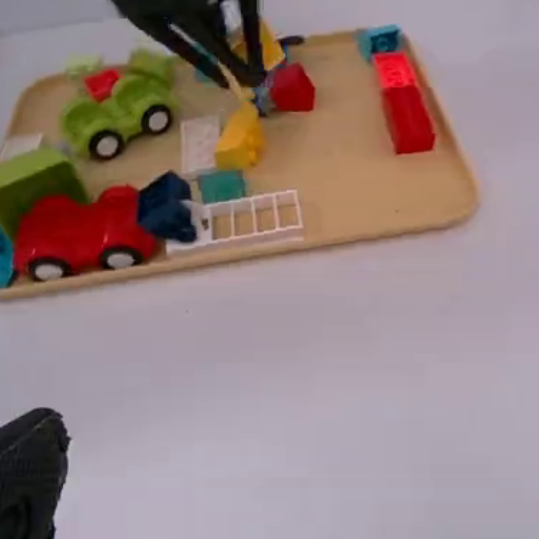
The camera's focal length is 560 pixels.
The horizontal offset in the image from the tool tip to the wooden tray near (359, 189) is 17 millimetres to the right.
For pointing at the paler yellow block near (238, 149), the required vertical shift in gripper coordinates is down.
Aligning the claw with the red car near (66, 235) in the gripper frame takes 183 millimetres to the left and 95 millimetres down.
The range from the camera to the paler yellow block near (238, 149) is 436 millimetres.
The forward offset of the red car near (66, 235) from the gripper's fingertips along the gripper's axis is 269 millimetres.
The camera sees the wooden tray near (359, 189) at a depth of 438 millimetres.
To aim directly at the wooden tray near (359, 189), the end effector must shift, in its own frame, down.
